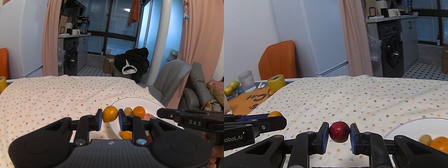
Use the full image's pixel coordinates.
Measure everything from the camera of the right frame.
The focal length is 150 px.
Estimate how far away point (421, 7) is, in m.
2.10
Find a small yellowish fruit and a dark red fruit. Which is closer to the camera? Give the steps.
Small yellowish fruit: pixel (425, 139), depth ≈ 22.4 cm
Dark red fruit: pixel (339, 132), depth ≈ 12.9 cm
Comparison: 12.9 < 22.4
Closer to the camera: dark red fruit
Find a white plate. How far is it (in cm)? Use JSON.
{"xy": [426, 124], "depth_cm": 24.6}
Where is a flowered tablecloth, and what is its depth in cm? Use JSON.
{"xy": [376, 98], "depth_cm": 42.2}
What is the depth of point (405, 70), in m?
2.17
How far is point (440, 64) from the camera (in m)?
2.16
